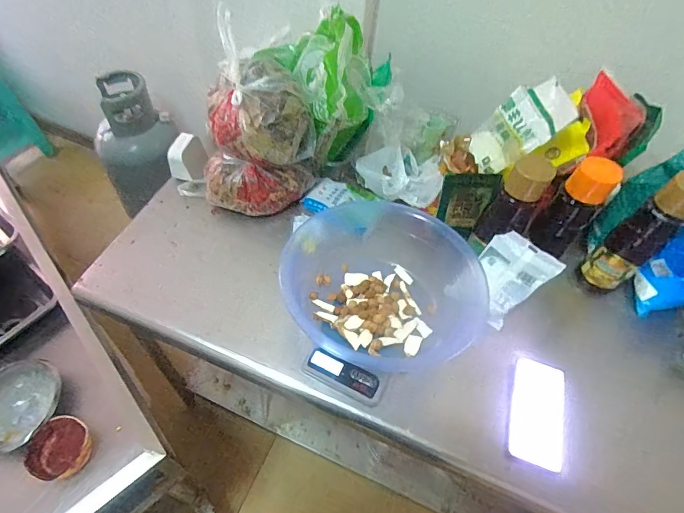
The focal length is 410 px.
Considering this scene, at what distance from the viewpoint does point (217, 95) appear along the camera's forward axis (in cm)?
70.2

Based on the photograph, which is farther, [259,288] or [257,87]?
[259,288]

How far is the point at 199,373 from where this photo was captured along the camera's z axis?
44.59 inches

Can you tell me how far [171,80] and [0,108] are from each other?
42.6cm

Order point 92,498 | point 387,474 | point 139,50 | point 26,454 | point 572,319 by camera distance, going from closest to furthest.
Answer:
point 92,498
point 26,454
point 572,319
point 139,50
point 387,474

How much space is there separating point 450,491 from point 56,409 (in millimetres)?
952

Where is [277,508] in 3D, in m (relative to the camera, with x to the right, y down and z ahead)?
(-0.184, 0.710, 1.149)

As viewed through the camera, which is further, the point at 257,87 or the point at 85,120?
the point at 85,120

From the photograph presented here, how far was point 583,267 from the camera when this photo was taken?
802mm

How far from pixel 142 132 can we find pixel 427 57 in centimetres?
77.1

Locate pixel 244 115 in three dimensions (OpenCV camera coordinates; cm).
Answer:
(-16.9, -24.2, 69.2)

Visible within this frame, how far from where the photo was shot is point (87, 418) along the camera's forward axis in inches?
27.64

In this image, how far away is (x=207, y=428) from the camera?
3.828ft

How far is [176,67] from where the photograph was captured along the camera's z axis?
42.80 inches

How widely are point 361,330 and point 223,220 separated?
1.153 ft

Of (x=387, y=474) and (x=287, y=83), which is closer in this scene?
(x=287, y=83)

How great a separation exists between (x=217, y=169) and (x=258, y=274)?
0.212 meters

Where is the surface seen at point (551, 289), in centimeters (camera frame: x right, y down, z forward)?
(40.5, 6.5, 85.7)

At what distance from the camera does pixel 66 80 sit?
0.951 meters

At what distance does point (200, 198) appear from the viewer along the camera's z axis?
0.821m

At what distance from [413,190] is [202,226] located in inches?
16.24

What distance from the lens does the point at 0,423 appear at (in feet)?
2.139

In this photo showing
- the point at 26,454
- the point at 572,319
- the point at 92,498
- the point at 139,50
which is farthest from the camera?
the point at 139,50
